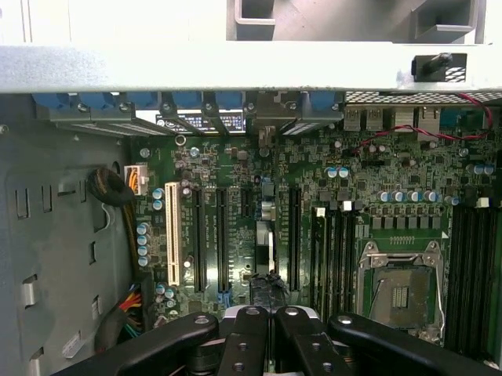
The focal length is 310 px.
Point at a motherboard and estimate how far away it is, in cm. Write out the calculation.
Pixel: (359, 222)
Opposite edges: (137, 230), (493, 237)
Size in pixels = sqrt((493 - 137)**2 + (237 - 230)**2) = 356 px
True size ~ 30.6 cm
Distance from the camera = focal length * true size / size in pixels = 310 * 30.6 / 356 = 26.6 cm
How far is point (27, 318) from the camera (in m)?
0.145
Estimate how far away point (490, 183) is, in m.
0.264
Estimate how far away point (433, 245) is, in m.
0.269
